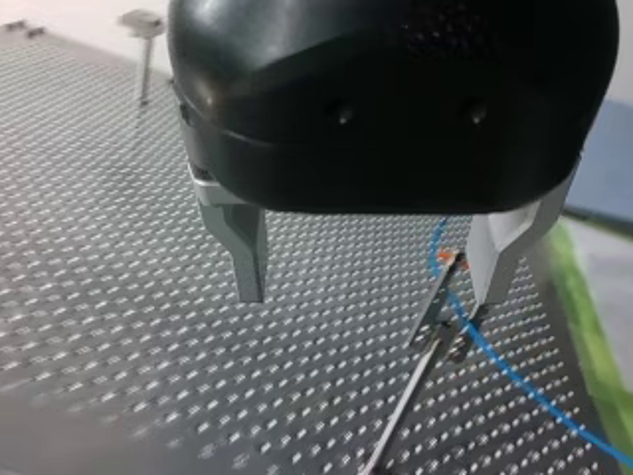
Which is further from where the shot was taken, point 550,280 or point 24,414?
point 550,280

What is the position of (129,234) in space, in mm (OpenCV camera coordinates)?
(-160, -2, 520)

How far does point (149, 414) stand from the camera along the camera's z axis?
14.23 inches

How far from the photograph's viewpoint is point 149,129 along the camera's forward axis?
0.72 m

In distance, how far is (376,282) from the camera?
57.6 centimetres

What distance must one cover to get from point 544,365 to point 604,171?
0.65 m

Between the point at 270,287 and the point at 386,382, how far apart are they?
13.1 cm

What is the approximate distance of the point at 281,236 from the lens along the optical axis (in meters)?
0.60

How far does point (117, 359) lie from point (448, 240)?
1.417ft

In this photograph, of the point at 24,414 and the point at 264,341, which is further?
the point at 264,341

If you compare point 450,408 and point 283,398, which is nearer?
point 283,398

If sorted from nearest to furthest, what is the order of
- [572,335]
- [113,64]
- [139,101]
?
[572,335] → [139,101] → [113,64]

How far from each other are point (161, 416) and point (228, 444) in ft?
0.14

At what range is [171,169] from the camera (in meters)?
0.65

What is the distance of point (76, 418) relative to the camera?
34.5 cm

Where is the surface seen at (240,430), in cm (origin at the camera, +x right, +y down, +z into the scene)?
(-4.7, 12.0, 37.1)

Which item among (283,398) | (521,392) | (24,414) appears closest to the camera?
(24,414)

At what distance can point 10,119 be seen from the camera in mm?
638

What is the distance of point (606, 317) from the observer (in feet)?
2.17

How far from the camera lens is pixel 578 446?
45.3 cm

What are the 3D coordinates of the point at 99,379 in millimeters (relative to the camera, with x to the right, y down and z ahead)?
(-134, 88, 374)

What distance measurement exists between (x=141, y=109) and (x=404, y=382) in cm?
50.6

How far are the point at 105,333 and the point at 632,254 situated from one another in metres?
0.76
